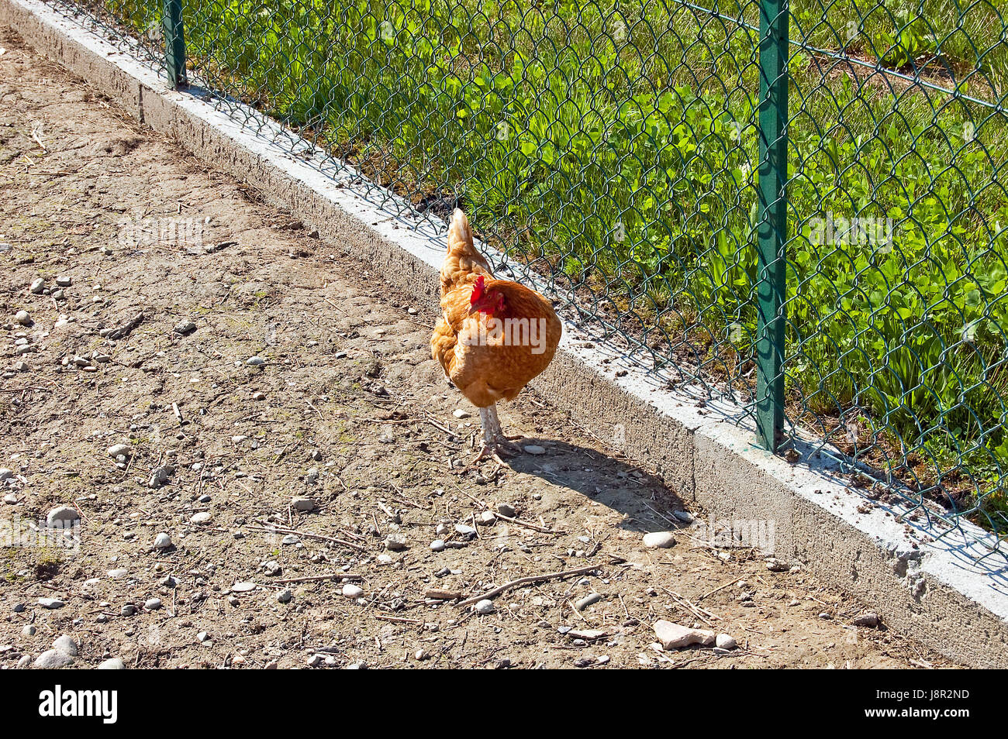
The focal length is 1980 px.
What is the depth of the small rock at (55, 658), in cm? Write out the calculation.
Edge pixels: (34, 662), (73, 662)
Real span: about 9.7 cm
Apparent span = 73 - 34 = 39 px
Distance = focal length * real span / apparent span = 1980 * 9.7 / 39 = 492.5 cm
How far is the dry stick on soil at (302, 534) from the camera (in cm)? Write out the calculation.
Edge pixels: (254, 525), (364, 548)
Real span: about 33.2 cm
Apparent span = sqrt((364 - 254)^2 + (548 - 525)^2) = 112 px
Distance = focal length * real span / apparent span = 1980 * 33.2 / 112 = 586.9 cm
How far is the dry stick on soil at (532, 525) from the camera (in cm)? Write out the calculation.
Edge pixels: (493, 515), (563, 534)
Real span: about 21.9 cm
Apparent span = sqrt((563 - 493)^2 + (534 - 515)^2) = 73 px
Distance = focal length * real span / apparent span = 1980 * 21.9 / 73 = 594.0 cm
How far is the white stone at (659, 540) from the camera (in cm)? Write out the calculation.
Edge pixels: (642, 541), (675, 539)
Real span: about 9.7 cm
Apparent span = sqrt((675 - 642)^2 + (541 - 539)^2) = 33 px
Distance = focal length * real span / apparent span = 1980 * 9.7 / 33 = 582.0 cm
